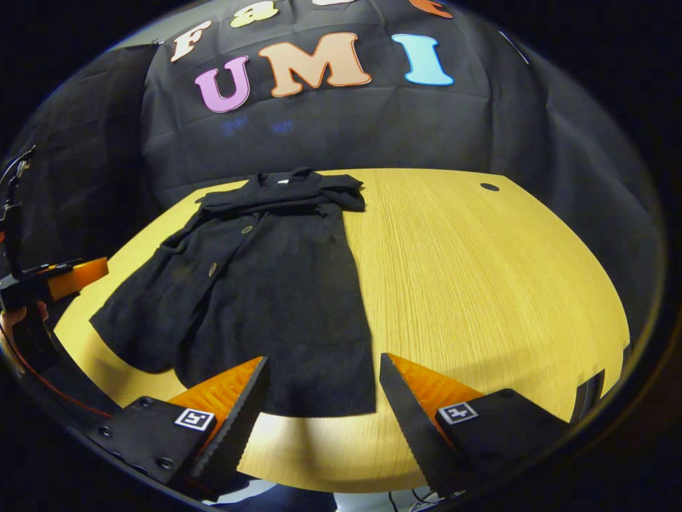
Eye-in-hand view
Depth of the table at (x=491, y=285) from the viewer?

0.233 metres.

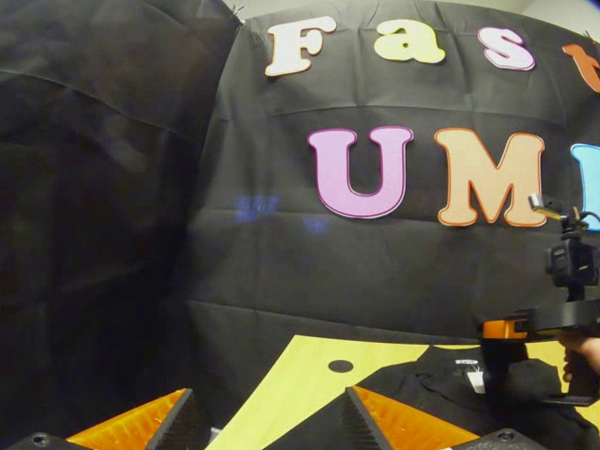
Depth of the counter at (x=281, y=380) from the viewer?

0.463 metres.

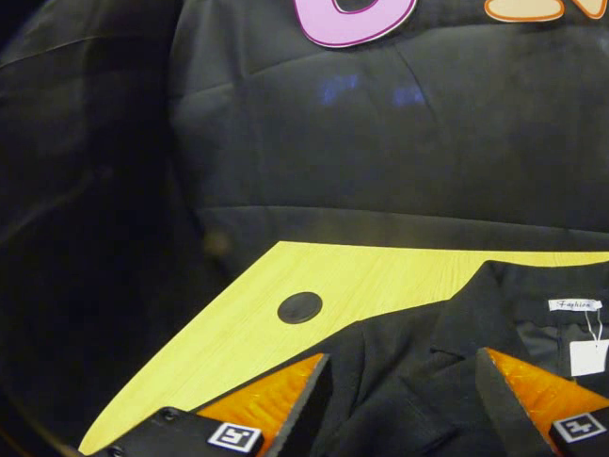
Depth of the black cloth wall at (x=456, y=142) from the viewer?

0.417 metres.

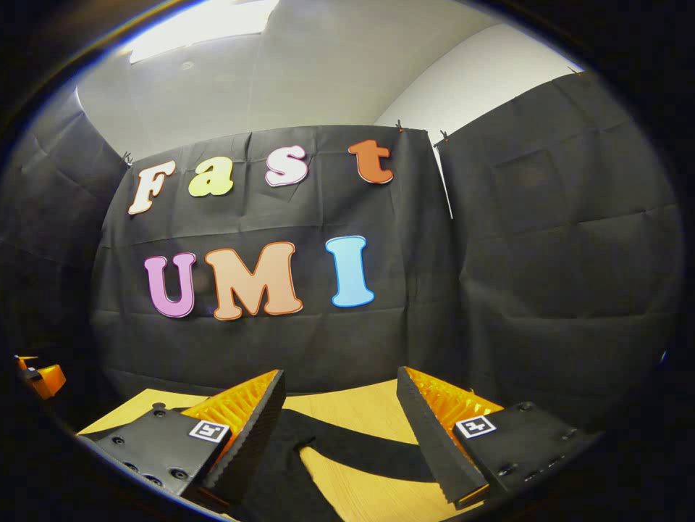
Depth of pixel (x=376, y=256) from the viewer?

0.931 metres.

